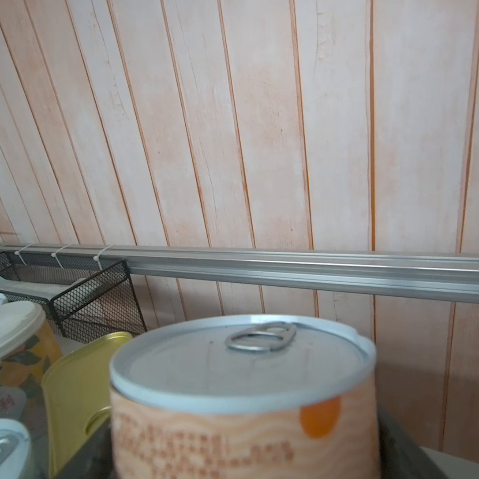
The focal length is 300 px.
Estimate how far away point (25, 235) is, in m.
0.59
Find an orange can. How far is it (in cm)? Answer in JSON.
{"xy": [222, 466], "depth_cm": 5.3}
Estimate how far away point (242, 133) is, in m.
0.33
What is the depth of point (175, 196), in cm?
40.5
